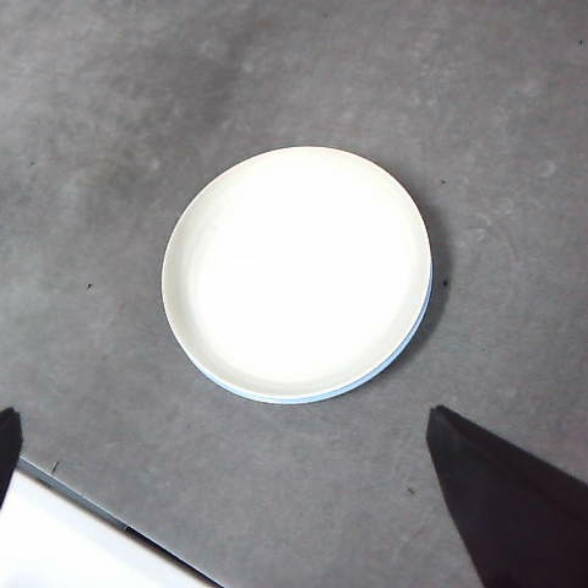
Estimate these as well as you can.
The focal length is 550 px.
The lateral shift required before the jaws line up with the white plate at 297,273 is 6 centimetres to the right.
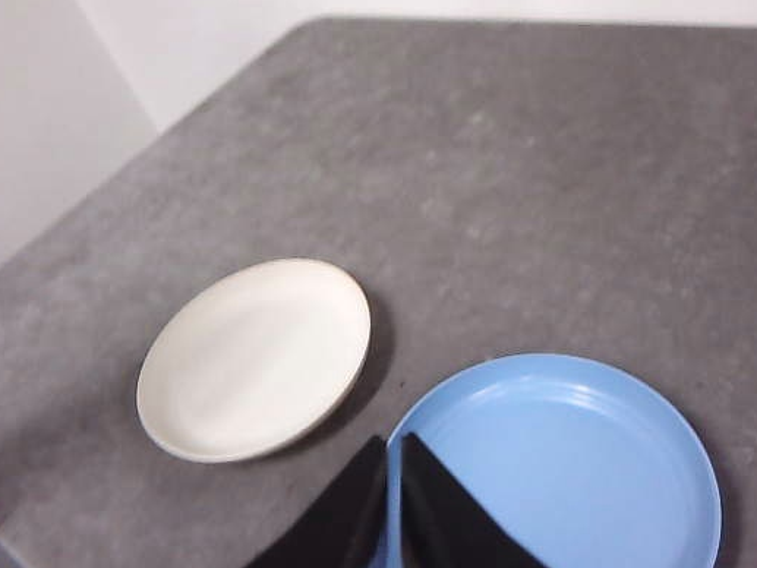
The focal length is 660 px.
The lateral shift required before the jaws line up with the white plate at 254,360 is 11 centimetres to the left.
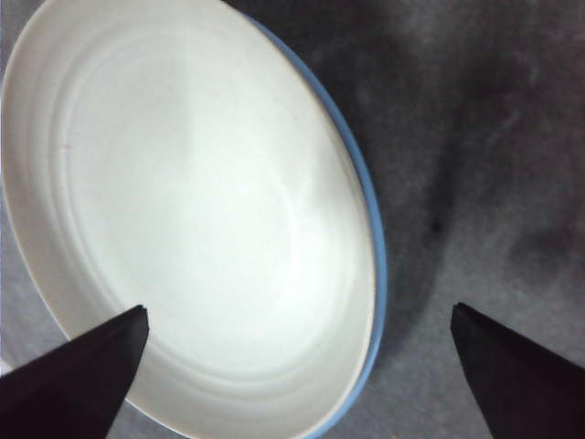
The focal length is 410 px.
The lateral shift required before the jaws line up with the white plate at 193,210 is 5 centimetres to the left.
